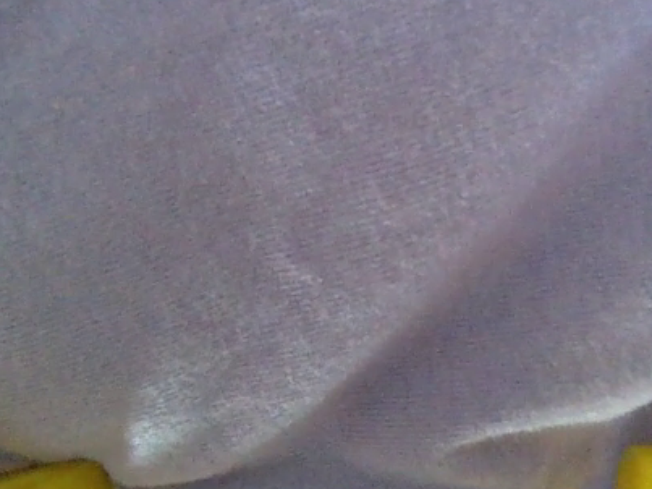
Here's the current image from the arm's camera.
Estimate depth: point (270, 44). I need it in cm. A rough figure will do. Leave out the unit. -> 7
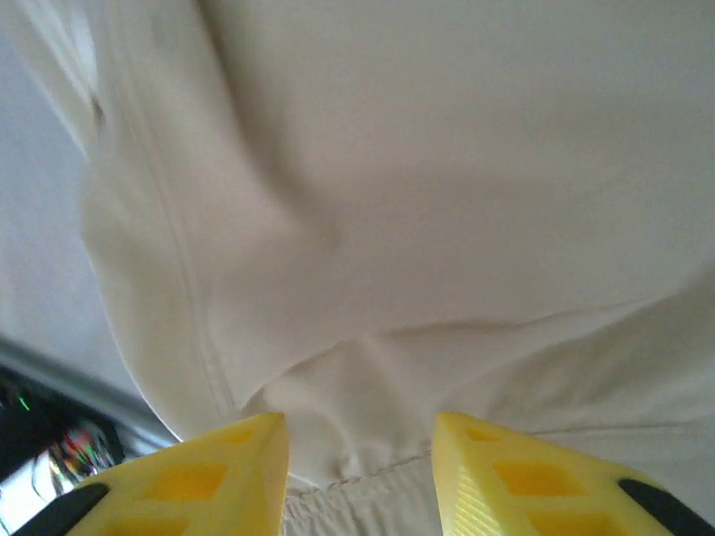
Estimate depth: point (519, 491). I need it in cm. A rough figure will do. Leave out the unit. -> 7
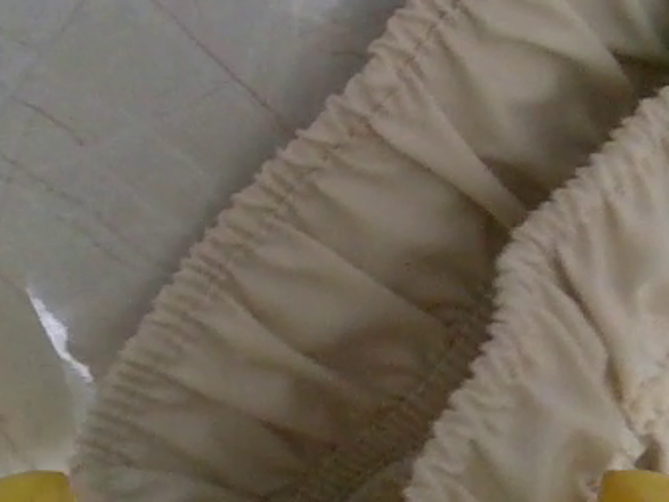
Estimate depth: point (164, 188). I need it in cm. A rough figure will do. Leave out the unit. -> 9
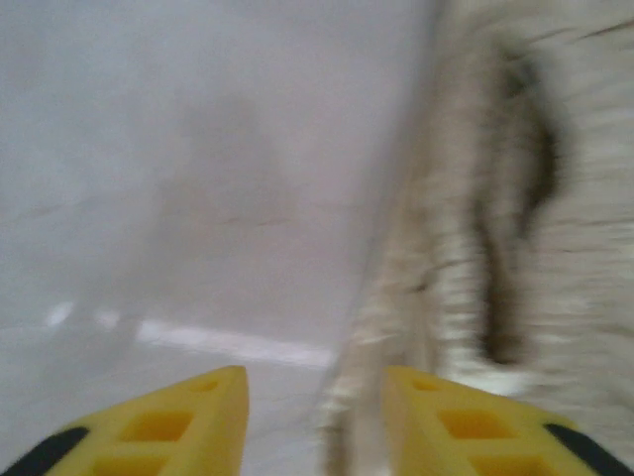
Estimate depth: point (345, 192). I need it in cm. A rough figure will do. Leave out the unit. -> 18
